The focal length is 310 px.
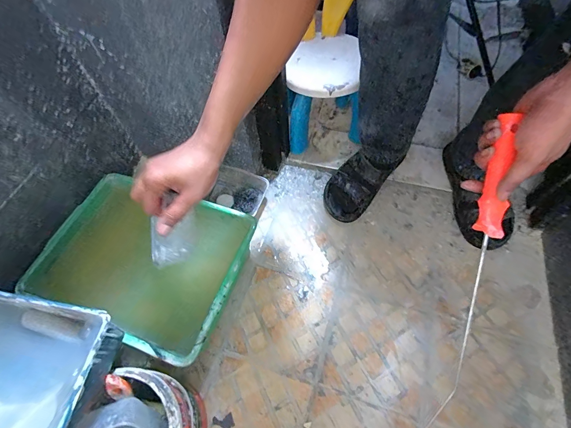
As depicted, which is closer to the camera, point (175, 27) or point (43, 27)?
point (175, 27)

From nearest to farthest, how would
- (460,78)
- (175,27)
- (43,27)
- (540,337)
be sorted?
(175,27) → (43,27) → (540,337) → (460,78)

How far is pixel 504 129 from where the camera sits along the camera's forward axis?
1.290 feet

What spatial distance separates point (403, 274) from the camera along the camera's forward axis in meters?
0.707

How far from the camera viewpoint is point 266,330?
0.656 metres

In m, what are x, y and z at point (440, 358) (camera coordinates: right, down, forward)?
(0.311, 0.290, 0.615)

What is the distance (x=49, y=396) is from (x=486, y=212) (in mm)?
620

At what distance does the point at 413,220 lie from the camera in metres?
0.780

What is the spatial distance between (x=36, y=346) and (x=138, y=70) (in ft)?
1.666

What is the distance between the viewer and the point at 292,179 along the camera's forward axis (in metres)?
0.844

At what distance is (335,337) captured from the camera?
0.645 m

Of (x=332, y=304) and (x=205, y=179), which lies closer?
(x=205, y=179)

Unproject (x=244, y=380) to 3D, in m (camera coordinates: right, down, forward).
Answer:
(-0.081, 0.330, 0.612)

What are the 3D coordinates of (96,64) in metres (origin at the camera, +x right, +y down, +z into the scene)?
(-0.389, -0.307, 0.636)

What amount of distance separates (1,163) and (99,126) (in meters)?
0.225

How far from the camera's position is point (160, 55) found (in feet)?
1.855

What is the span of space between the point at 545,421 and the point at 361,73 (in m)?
0.730

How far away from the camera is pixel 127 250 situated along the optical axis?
0.704 meters

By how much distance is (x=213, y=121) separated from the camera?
39.6cm

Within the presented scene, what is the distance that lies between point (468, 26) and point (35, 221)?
4.003ft

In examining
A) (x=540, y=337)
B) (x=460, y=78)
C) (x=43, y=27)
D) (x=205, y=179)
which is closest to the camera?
(x=205, y=179)

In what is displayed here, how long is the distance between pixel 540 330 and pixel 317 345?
45.7 cm

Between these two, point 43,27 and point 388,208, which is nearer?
point 43,27
